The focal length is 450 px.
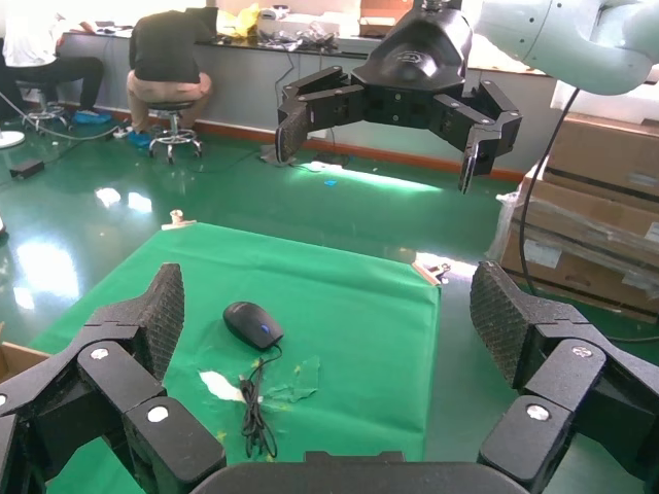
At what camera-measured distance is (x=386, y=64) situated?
0.333m

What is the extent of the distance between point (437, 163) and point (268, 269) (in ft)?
7.429

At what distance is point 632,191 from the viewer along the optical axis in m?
1.852

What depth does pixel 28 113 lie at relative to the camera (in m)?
3.040

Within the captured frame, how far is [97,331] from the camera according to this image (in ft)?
0.368

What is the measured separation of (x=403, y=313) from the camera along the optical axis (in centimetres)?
75.5

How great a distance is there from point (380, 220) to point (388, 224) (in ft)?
0.180

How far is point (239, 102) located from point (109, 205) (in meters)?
1.217

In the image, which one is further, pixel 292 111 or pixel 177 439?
pixel 292 111

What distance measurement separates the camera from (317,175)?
267.8 cm

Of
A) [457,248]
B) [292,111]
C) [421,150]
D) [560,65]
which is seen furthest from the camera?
[421,150]

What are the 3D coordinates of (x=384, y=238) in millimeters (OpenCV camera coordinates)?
(264, -42, 2206)

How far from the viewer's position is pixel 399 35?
348 millimetres

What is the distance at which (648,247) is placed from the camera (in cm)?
183.6

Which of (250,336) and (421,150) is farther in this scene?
(421,150)

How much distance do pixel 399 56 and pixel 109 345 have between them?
299 mm

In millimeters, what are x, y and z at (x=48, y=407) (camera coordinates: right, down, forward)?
(-60, 34, 91)

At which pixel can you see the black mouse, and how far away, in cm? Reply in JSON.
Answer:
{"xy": [251, 324], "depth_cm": 67.1}
